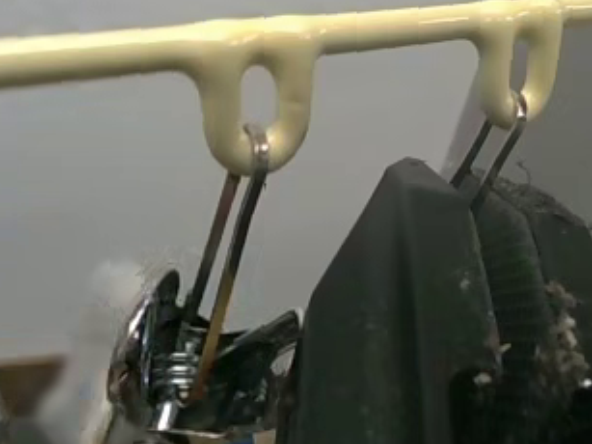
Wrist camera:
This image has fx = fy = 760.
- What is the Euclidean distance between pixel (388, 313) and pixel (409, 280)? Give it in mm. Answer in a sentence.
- As the crow flies, pixel (388, 313) to pixel (409, 280) is 3 millimetres.
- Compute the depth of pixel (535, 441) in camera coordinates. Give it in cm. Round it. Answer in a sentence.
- Pixel (535, 441) sits 6 centimetres from the camera.
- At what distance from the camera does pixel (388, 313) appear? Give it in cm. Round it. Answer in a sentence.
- Along the camera's viewing axis, pixel (388, 313) is 7 centimetres out.
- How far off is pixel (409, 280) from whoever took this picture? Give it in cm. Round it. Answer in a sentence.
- Pixel (409, 280) has a depth from the camera of 7 centimetres.
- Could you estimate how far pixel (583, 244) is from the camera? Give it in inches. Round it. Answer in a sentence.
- The distance between the lens and pixel (583, 244) is 3 inches.
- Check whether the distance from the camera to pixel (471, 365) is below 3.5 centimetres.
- No
